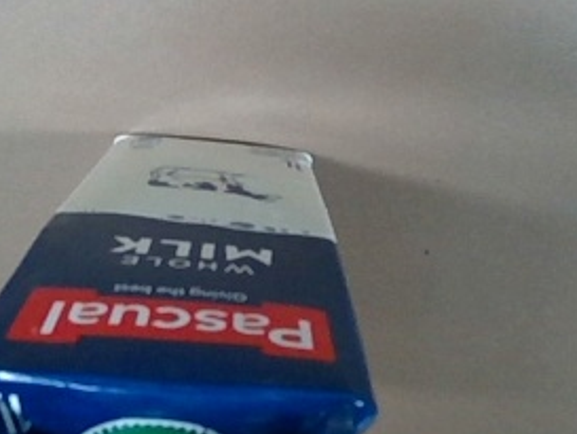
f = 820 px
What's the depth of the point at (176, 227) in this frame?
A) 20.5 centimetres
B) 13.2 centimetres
A
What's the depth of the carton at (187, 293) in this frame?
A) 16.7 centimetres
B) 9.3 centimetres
A
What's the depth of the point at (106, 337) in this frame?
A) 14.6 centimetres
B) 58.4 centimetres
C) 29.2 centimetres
A
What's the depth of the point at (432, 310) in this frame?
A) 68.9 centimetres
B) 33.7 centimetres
B
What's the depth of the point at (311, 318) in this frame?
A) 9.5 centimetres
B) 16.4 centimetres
B
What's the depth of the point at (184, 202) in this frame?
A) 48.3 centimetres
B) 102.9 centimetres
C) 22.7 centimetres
C
